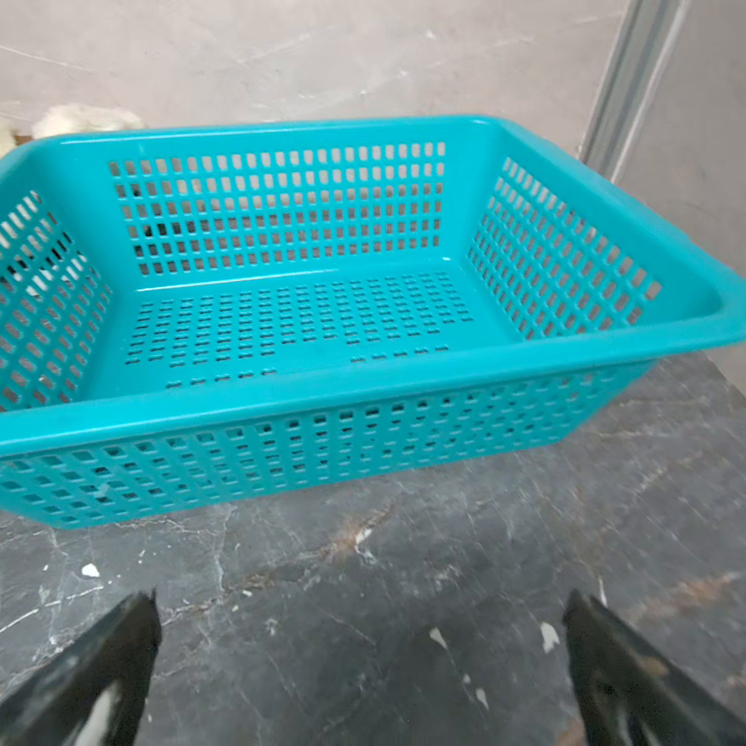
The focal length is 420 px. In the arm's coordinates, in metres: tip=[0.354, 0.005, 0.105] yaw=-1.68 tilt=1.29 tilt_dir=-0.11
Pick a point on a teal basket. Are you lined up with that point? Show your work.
Teal basket: pixel (179, 319)
Where the gripper would land, going straight down: (364, 712)
Gap right in the picture ≈ -0.142 m
Gap up in the picture ≈ 0.217 m
Picture right, in the arm's axes = (cos(yaw), sin(yaw)) = (cos(-1.68), sin(-1.68)) = (-0.109, -0.994)
Picture up, in the arm's axes = (-sin(yaw), cos(yaw)) = (0.994, -0.109)
Move = gap right × picture right + gap up × picture up = -0.142 × (-0.109, -0.994) + 0.217 × (0.994, -0.109) = (0.231, 0.117) m
Target = tip + move = (0.354, 0.005) + (0.231, 0.117) = (0.585, 0.122) m
Length of the move = √(0.231² + 0.117²) = 0.259 m
Lined up (within 0.02 m)? 0.259 ≥ 0.02, so no
